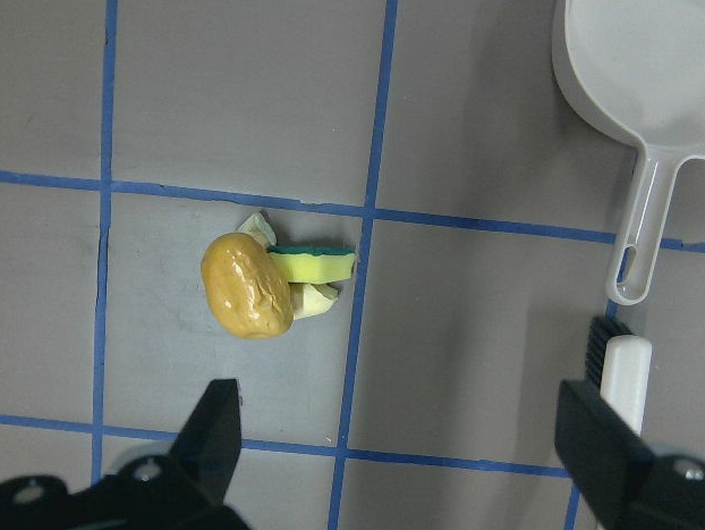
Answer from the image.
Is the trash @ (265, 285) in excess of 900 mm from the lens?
nope
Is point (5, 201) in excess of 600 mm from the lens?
nope
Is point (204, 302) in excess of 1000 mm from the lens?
nope
